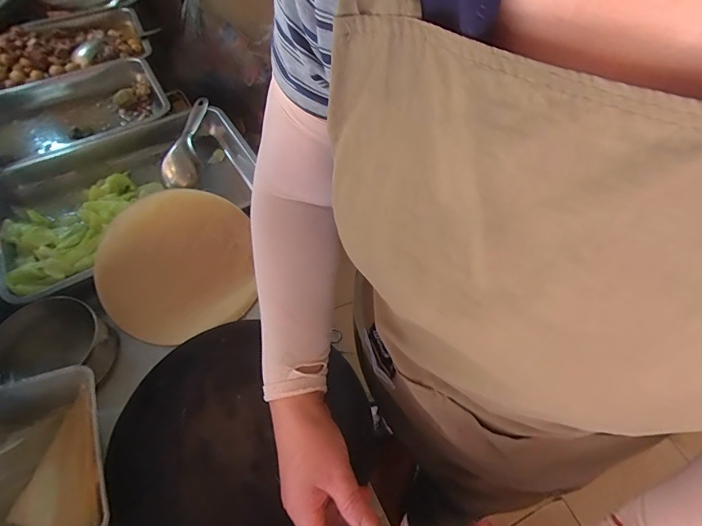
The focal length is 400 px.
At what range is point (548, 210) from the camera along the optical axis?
0.16m

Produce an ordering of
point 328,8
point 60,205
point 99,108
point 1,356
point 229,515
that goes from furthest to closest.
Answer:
1. point 99,108
2. point 60,205
3. point 1,356
4. point 229,515
5. point 328,8

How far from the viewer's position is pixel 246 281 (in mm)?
566

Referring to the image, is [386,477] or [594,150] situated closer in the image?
[594,150]

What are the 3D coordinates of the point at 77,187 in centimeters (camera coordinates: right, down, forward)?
(-49.8, -13.7, 72.5)

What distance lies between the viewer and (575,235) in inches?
6.20

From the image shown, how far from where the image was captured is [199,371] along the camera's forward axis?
0.48m

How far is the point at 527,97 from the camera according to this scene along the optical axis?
0.16 metres

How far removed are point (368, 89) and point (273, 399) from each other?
0.852 ft

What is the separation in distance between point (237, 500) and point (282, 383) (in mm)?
164

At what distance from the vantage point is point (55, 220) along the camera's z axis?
664 mm

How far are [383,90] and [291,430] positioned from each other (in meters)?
0.27

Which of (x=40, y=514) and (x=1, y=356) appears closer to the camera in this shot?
(x=40, y=514)

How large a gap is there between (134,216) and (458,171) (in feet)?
1.64

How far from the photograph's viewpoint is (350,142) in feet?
0.73

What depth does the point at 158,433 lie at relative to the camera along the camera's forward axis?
1.467ft

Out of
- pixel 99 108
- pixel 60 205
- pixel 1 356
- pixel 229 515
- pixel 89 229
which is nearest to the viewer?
pixel 229 515

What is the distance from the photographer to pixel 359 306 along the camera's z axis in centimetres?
45.6

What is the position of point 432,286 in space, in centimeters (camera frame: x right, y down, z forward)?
(4.5, 1.3, 21.9)

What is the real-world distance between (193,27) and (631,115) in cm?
181.1

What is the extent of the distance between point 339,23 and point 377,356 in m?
0.31

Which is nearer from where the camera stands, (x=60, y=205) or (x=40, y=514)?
(x=40, y=514)

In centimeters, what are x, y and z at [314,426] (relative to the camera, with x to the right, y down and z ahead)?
(-3.0, 13.8, 33.3)
